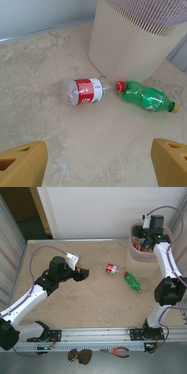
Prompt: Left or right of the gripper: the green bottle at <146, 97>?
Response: To grasp the green bottle at <146, 97>, the jaws have to slide right.

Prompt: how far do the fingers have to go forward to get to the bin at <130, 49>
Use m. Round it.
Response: Looking down the gripper's axis, the fingertips are behind the bin at <130, 49> by 0.32m.

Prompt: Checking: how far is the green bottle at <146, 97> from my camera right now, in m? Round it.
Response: From where the picture was taken, the green bottle at <146, 97> is about 0.42m away.

